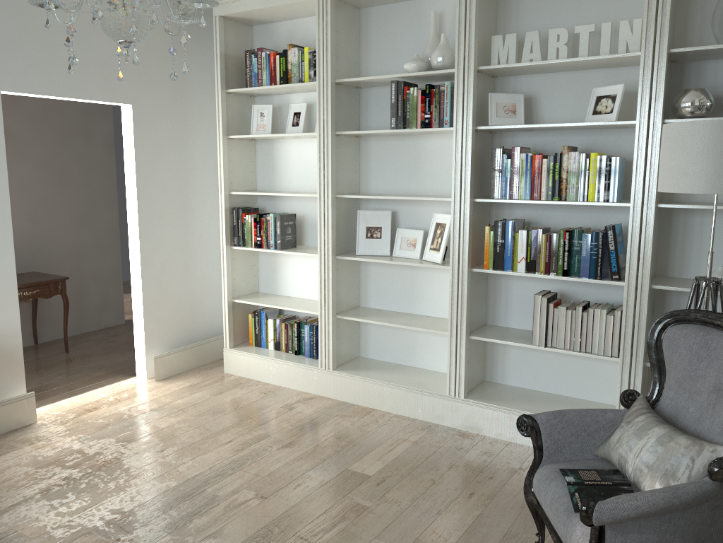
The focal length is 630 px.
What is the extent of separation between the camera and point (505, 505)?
2947mm

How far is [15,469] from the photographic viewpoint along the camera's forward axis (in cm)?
328

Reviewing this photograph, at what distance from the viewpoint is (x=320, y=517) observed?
2834 mm

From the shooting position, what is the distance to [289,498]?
3.01 metres

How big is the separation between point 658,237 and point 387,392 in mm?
1860

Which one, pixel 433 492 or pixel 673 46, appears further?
pixel 673 46

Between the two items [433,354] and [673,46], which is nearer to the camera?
[673,46]

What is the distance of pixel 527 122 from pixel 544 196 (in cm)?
55

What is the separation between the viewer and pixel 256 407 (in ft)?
13.6

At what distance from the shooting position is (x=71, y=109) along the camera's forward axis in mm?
5725

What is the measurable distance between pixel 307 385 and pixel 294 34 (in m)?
2.53

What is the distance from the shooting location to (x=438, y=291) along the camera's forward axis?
13.8ft

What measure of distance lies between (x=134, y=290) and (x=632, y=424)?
3571 mm

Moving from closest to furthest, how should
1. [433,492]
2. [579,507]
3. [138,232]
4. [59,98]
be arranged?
[579,507] < [433,492] < [59,98] < [138,232]

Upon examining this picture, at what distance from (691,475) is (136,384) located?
3.72 meters

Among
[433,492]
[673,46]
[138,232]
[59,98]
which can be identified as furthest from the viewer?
[138,232]

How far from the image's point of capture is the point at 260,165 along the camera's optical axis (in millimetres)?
4892

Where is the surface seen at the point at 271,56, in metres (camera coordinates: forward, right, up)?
(4.44, -0.64, 1.52)

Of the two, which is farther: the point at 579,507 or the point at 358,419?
the point at 358,419

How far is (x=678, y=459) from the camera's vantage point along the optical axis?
2.10m

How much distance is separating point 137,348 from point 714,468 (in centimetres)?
393

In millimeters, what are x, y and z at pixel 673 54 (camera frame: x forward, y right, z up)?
(3044, 1519, 1052)

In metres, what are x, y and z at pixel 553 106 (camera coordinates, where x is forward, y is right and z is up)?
(3.63, 1.12, 0.96)
